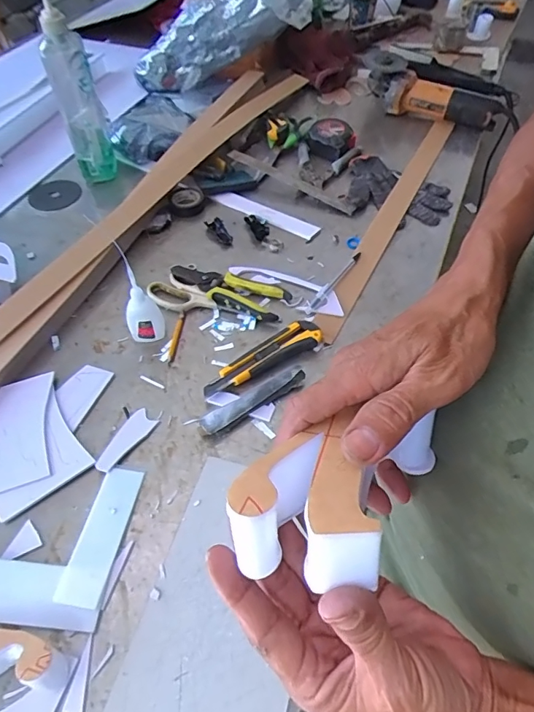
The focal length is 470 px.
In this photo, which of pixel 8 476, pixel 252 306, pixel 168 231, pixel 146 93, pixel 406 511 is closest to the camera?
pixel 406 511

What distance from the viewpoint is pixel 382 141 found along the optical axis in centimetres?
97.3

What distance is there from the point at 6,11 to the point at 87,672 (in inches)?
90.88

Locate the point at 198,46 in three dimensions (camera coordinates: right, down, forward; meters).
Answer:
(-0.144, -0.653, 0.987)

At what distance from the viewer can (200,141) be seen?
0.827 meters

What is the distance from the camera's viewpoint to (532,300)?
281 millimetres

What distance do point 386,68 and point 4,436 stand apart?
0.967 m

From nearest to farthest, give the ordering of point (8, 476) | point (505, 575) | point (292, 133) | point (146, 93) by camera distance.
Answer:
point (505, 575) < point (8, 476) < point (292, 133) < point (146, 93)

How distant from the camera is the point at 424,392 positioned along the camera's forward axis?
23.2 cm

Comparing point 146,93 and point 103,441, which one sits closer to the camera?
point 103,441

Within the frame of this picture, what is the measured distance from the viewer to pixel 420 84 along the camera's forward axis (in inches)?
37.38

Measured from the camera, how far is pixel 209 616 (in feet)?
1.346

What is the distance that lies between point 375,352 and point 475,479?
9.3cm

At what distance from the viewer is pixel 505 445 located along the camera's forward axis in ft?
0.833

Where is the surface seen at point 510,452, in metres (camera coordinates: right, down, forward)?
(0.131, 0.052, 0.251)

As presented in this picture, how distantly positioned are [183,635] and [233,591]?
0.707 feet

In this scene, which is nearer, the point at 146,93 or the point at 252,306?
the point at 252,306

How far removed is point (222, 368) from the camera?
22.39 inches

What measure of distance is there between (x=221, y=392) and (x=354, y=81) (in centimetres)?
93.5

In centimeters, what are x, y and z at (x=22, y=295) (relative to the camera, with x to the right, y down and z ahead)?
(-31.4, -7.8, 60.3)

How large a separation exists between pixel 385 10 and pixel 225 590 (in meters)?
1.477

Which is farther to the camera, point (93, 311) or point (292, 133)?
point (292, 133)

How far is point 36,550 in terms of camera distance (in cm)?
44.7
